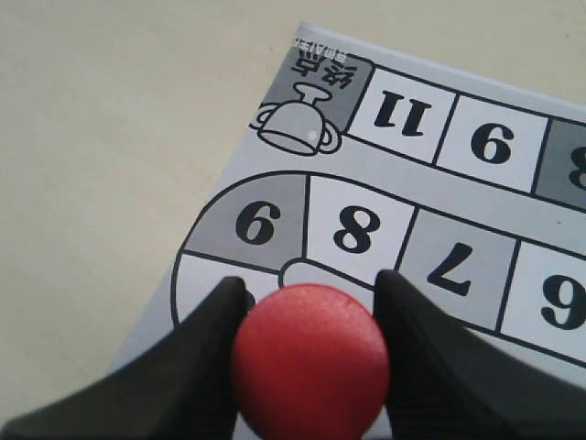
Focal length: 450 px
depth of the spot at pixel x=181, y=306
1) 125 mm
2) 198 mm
2
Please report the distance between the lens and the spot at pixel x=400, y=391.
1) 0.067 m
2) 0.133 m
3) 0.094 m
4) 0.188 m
3
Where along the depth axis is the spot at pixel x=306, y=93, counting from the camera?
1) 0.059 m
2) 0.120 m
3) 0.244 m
3
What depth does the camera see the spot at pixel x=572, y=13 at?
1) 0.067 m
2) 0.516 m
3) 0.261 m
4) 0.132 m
3
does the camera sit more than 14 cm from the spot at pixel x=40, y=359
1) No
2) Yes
2
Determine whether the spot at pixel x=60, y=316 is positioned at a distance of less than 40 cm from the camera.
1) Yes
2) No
1
